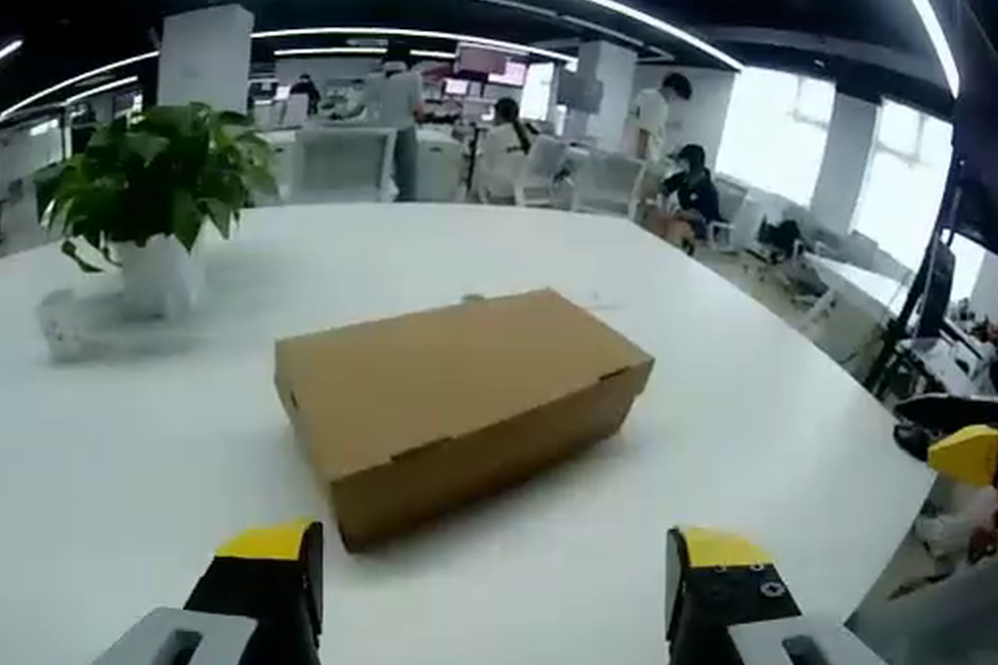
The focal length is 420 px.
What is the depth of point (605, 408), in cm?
35.7
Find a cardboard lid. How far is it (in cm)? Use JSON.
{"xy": [380, 390], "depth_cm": 28.2}
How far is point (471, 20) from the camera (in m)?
4.750
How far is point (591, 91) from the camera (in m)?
3.315
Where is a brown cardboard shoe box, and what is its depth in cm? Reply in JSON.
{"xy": [420, 412], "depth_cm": 27.0}
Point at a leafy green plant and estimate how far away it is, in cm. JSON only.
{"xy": [176, 170], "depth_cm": 36.9}
